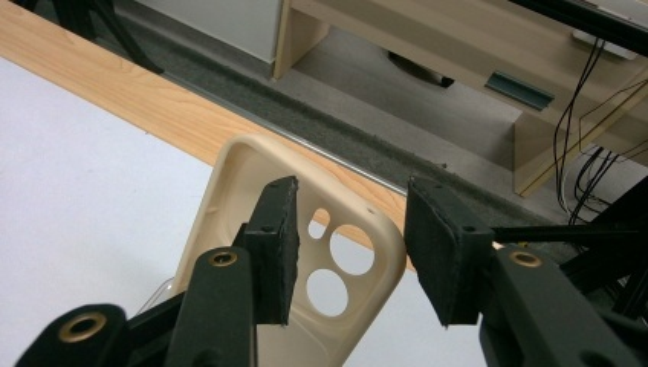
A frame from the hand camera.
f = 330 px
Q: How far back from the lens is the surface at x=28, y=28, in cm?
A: The distance between the lens and the surface at x=28, y=28 is 40.0 cm.
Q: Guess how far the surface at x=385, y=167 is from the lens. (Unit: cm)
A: The surface at x=385, y=167 is at a depth of 131.6 cm.
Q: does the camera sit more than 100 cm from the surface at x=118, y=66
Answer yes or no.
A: no
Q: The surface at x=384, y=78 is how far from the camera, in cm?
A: The surface at x=384, y=78 has a depth from the camera of 174.3 cm.
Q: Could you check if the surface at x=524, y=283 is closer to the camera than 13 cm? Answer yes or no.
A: yes
